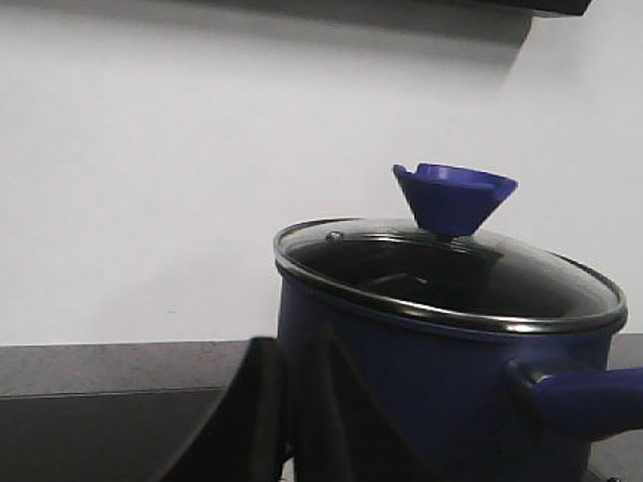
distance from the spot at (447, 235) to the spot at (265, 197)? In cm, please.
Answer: 26
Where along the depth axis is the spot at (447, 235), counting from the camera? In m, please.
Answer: 0.36
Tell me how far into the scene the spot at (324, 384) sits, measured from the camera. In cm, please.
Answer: 10
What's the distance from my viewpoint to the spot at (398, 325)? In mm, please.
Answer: 294
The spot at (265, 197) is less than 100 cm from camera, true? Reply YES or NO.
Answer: YES
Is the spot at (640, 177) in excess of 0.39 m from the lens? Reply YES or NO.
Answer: YES
